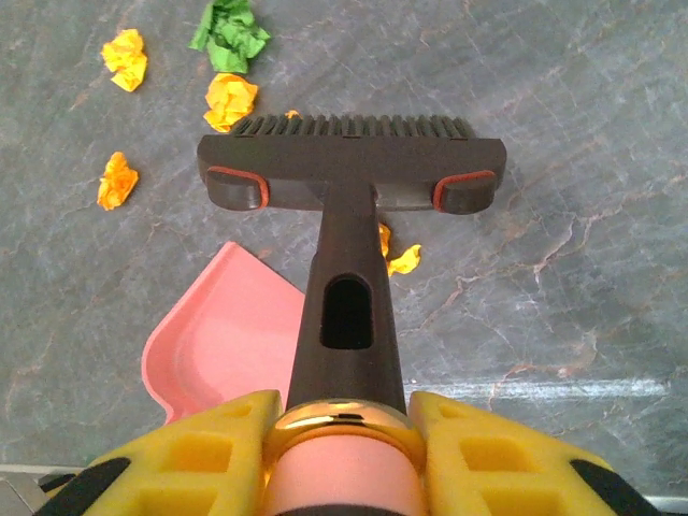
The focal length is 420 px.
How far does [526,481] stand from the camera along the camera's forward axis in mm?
63

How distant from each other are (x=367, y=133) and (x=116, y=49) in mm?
282

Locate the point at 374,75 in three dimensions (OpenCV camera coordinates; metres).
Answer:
(0.018, -0.124, 0.291)

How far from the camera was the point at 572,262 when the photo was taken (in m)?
0.25

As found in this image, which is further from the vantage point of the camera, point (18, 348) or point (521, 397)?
point (18, 348)

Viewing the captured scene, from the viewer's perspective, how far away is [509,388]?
271 millimetres

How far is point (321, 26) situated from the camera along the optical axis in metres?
0.30

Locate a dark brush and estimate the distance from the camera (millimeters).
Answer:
(350, 173), 176 millimeters

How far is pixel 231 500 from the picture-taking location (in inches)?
2.37

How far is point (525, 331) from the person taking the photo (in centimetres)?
26.4

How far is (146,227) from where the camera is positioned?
0.40 meters

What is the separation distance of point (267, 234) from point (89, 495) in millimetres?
288

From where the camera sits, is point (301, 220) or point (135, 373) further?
point (135, 373)

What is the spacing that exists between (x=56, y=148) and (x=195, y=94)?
0.21 m

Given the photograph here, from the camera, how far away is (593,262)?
24.4 cm

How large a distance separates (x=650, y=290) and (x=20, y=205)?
61.9 centimetres

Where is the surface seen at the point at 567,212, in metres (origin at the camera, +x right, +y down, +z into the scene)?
(0.130, -0.025, 0.248)

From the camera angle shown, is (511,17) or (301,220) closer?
(511,17)
